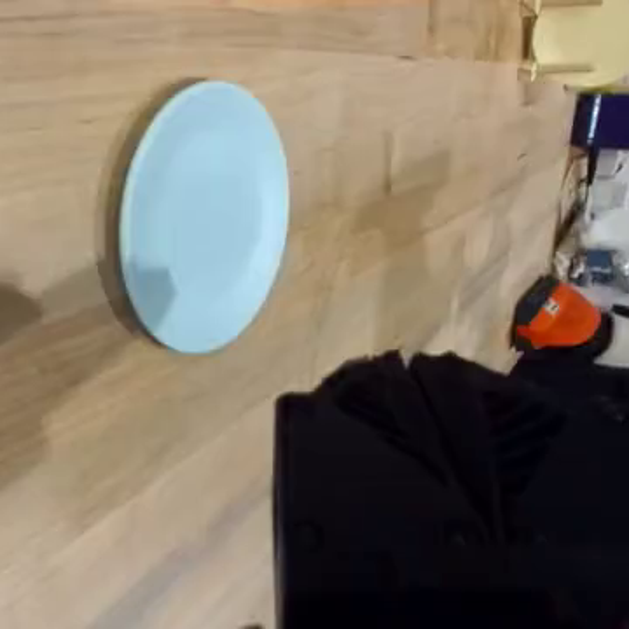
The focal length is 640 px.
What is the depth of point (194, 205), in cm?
26.6
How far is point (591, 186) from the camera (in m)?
2.371
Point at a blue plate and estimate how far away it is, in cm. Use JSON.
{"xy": [205, 194], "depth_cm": 27.0}
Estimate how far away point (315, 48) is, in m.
0.329
